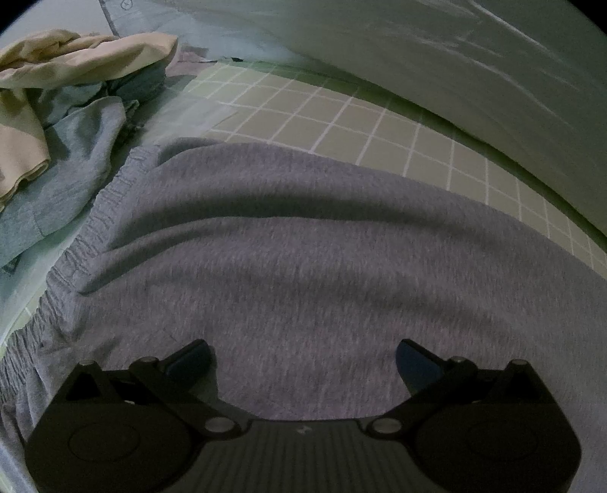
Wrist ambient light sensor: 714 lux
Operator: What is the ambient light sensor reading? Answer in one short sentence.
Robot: The ambient light sensor reads 714 lux.
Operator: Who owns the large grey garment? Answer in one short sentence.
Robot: I can't tell from the photo who owns it.
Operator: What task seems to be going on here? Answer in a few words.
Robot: Handling or folding clothes
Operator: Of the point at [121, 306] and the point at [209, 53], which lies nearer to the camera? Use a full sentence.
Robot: When the point at [121, 306] and the point at [209, 53] are compared by distance to the camera, the closer is the point at [121, 306].
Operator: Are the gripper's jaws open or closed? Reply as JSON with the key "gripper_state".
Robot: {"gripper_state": "open"}
